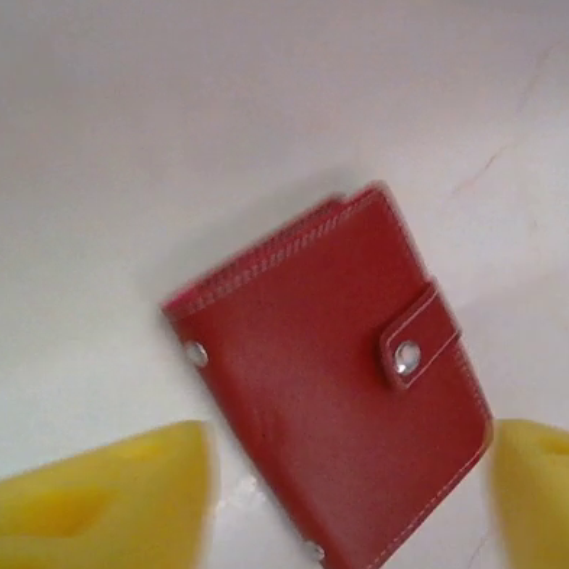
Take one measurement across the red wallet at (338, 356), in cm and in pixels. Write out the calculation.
Physical size ≈ 10.6 cm
Endpoints: (266, 239), (432, 509)
Size in the image = √((432 − 266)² + (509 − 239)²) = 317 px
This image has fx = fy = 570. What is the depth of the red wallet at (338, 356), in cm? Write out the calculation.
Distance = focal length × physical size ÷ size in the image = 570 × 10.6 ÷ 317 = 19.1 cm
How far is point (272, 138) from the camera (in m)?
0.187
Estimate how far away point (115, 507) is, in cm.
6.6
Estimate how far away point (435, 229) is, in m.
0.217
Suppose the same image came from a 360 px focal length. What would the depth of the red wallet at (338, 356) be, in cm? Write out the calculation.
Distance = focal length × physical size ÷ size in the image = 360 × 10.6 ÷ 317 = 12.0 cm
